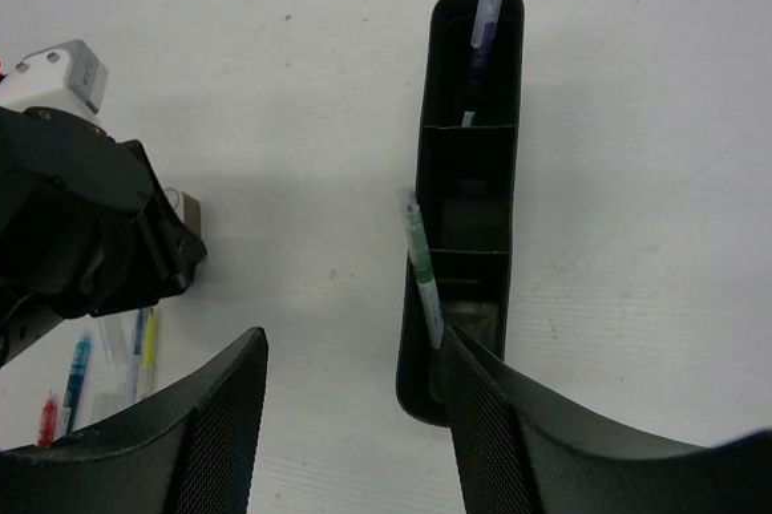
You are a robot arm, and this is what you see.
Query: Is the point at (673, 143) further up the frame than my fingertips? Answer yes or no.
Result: Yes.
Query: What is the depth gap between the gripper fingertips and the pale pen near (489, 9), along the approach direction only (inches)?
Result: Approx. 8.3 in.
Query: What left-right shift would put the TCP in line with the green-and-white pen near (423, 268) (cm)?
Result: 3.3 cm right, approximately.
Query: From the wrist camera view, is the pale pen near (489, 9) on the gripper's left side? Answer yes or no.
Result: no
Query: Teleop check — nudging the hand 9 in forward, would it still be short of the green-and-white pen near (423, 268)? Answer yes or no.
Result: no
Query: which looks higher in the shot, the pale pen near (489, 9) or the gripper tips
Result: In the shot, the pale pen near (489, 9) appears higher than the gripper tips.
